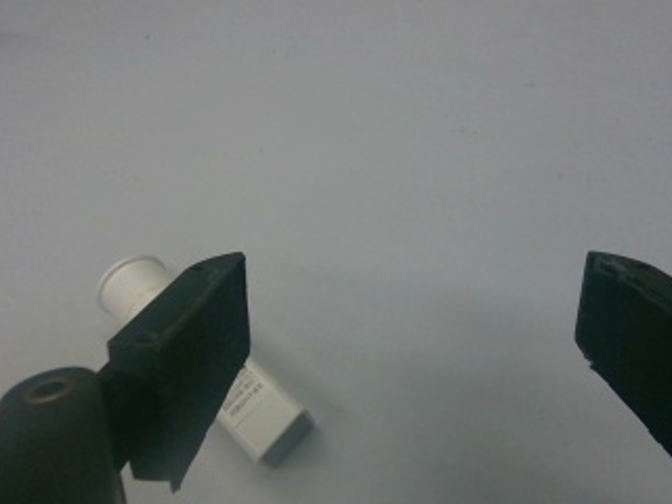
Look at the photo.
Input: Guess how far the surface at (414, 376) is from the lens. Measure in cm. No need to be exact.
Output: approximately 15 cm
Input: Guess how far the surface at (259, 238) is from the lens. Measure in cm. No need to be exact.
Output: approximately 20 cm
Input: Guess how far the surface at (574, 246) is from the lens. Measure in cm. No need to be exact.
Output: approximately 17 cm
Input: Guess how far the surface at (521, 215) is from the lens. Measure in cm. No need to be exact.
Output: approximately 19 cm
